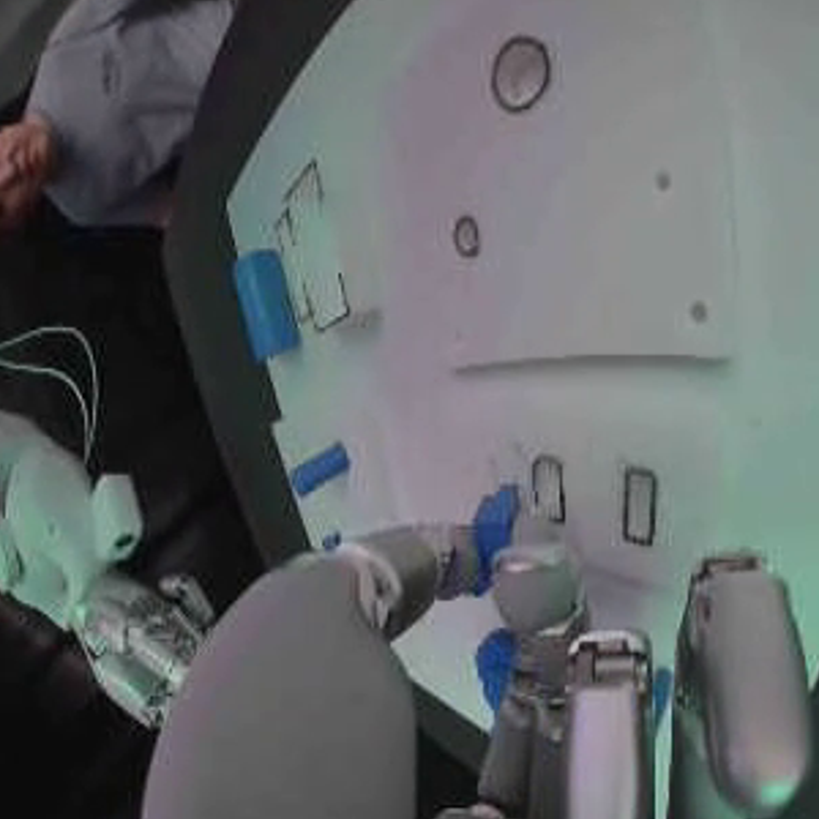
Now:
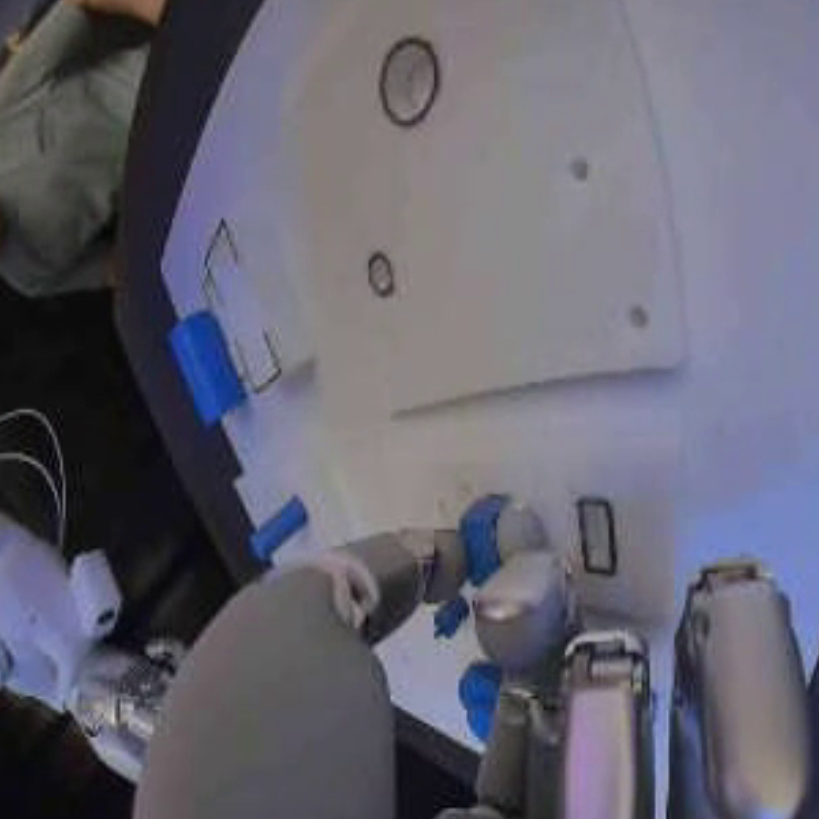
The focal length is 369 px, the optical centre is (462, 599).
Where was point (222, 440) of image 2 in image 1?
[265, 383]
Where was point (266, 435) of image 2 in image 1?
[315, 379]
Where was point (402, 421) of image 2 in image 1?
[463, 378]
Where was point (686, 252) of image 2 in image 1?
[743, 265]
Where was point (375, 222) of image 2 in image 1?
[468, 190]
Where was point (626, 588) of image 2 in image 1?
[660, 558]
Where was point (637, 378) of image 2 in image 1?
[690, 366]
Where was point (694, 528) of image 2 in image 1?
[728, 511]
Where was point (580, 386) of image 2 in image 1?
[639, 366]
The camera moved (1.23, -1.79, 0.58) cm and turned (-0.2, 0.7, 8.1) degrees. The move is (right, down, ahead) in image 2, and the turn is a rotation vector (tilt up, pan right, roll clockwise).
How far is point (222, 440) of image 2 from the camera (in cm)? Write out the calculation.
Same point in image 1: (265, 383)
Lens distortion: too large to triangulate
Depth by eye ≈ 28.0 cm
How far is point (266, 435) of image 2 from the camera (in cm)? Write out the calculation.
Same point in image 1: (315, 379)
Lens distortion: too large to triangulate
Depth by eye ≈ 22.1 cm
